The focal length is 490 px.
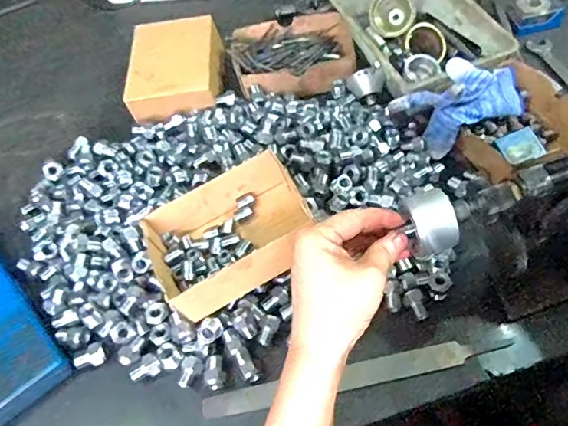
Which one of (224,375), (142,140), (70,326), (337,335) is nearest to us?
(337,335)

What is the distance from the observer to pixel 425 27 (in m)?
0.684

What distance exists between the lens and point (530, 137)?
0.572 m

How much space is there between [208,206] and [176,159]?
13.4 cm

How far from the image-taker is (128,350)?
496mm

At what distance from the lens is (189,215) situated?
0.547 m

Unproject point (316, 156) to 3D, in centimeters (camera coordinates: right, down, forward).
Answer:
(4.1, -6.6, 58.1)

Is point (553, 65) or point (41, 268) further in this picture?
point (553, 65)

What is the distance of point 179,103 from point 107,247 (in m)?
0.235

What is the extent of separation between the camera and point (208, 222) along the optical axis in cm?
55.5

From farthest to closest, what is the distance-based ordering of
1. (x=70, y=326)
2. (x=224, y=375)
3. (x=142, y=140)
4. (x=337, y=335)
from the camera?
(x=142, y=140)
(x=70, y=326)
(x=224, y=375)
(x=337, y=335)

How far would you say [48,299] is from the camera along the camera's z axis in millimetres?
542

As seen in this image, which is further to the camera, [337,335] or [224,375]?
[224,375]

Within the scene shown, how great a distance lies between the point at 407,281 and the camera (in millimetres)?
490

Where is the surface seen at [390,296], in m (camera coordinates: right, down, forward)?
(0.110, 0.086, 0.488)

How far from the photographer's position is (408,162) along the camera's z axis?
1.942ft

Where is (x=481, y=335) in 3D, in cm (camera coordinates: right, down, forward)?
(20.2, 12.5, 47.4)

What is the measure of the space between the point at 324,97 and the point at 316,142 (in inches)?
5.16

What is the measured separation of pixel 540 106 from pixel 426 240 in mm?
392

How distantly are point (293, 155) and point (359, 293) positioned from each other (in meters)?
0.310

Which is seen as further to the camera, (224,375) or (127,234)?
(127,234)

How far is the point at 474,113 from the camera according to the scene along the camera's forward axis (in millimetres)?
585

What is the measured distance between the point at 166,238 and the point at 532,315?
1.295 ft
